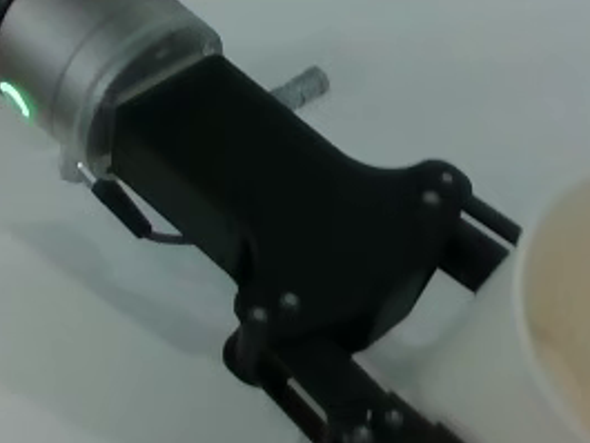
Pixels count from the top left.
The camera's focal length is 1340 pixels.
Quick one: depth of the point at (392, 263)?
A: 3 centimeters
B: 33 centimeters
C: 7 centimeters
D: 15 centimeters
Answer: B
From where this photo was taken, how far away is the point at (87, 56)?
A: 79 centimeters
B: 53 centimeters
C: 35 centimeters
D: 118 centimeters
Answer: C
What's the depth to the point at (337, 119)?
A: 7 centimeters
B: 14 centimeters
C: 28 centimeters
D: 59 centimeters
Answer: D
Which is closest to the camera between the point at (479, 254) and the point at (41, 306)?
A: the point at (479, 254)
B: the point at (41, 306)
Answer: A
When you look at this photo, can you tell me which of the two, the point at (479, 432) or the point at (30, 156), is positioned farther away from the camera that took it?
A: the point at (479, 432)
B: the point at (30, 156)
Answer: B
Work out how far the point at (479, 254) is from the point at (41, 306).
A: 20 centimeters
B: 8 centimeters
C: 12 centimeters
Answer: A
